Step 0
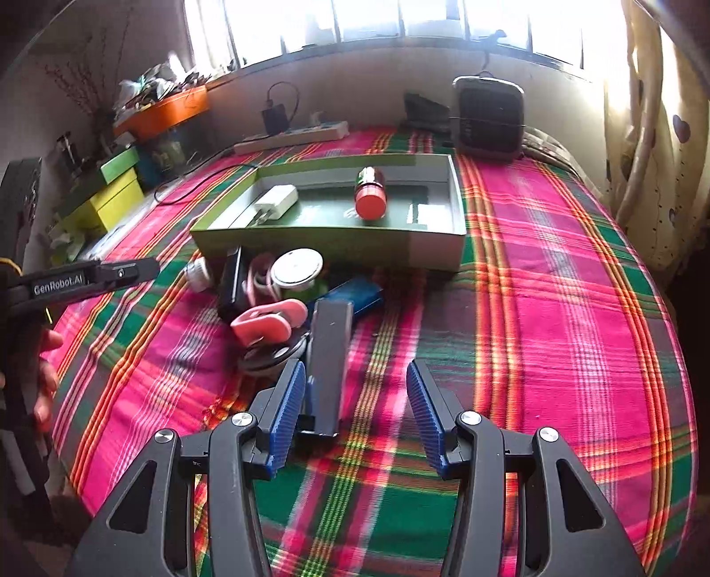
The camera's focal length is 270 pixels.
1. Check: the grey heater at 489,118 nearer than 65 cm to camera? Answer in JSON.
{"value": true}
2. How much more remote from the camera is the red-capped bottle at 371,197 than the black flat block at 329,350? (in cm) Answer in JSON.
{"value_cm": 8.5}
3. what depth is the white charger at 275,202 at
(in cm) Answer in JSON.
{"value_cm": 26.1}
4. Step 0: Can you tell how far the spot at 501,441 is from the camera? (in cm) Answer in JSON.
{"value_cm": 6.3}
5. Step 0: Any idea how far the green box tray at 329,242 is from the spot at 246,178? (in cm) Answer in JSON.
{"value_cm": 18.5}
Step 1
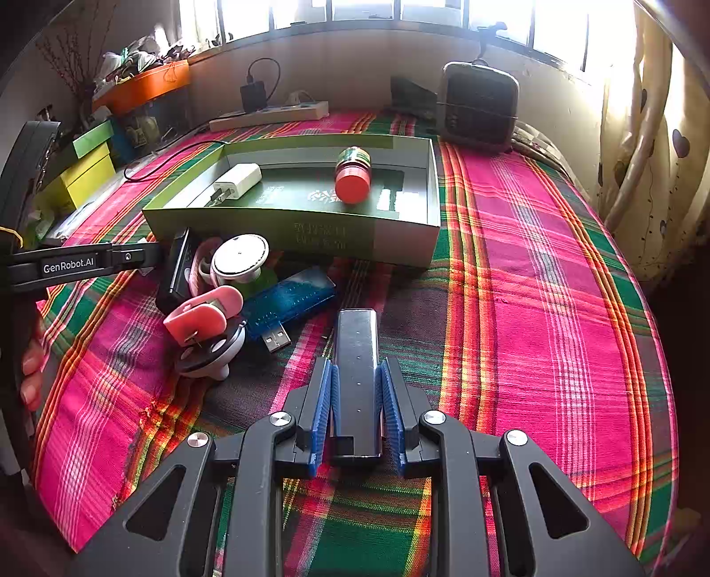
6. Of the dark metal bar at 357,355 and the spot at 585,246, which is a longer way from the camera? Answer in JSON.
{"value": "spot at 585,246"}
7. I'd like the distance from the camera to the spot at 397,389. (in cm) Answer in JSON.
{"value_cm": 9.5}
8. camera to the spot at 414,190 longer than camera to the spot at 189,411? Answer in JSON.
{"value": true}
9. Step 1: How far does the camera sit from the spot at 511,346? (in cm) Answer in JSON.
{"value_cm": 13.3}
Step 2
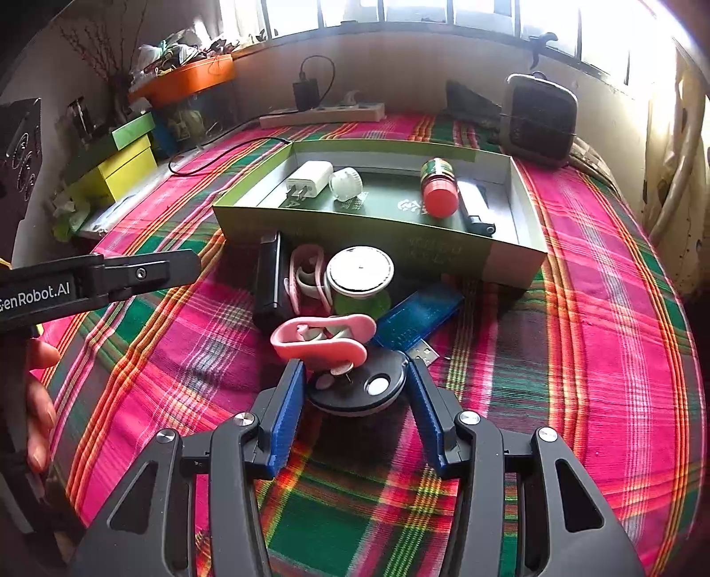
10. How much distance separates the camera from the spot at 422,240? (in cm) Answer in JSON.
{"value_cm": 15.6}
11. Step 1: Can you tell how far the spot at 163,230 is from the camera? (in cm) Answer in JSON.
{"value_cm": 18.8}
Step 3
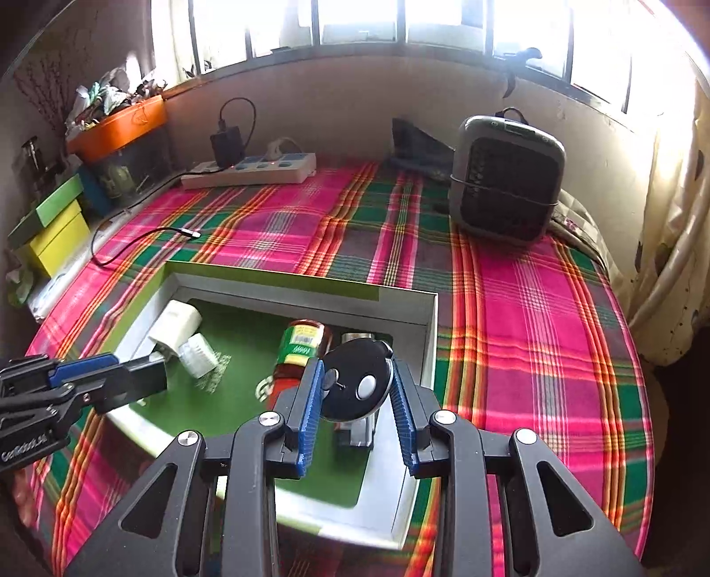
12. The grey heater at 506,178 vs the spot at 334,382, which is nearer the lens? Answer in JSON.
{"value": "spot at 334,382"}
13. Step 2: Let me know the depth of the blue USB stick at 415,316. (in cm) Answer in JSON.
{"value_cm": 13.7}
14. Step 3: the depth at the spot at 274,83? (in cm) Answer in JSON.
{"value_cm": 35.9}
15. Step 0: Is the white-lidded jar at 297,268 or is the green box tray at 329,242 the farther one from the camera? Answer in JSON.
{"value": "green box tray"}
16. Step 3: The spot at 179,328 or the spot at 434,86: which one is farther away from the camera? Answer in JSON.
{"value": "spot at 434,86"}
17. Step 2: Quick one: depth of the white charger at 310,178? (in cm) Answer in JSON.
{"value_cm": 22.8}
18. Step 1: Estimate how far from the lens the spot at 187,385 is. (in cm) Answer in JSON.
{"value_cm": 12.2}
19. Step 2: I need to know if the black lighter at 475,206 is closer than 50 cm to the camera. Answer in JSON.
{"value": true}
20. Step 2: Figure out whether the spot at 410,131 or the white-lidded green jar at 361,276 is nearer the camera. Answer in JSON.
{"value": "white-lidded green jar at 361,276"}
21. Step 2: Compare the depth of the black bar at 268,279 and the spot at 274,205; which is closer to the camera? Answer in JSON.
{"value": "black bar at 268,279"}
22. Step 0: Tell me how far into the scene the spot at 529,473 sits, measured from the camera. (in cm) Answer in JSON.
{"value_cm": 5.8}
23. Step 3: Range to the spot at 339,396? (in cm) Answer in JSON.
{"value_cm": 10.5}
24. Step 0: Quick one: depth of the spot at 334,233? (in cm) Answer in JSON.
{"value_cm": 19.0}
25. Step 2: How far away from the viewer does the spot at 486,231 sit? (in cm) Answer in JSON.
{"value_cm": 18.8}
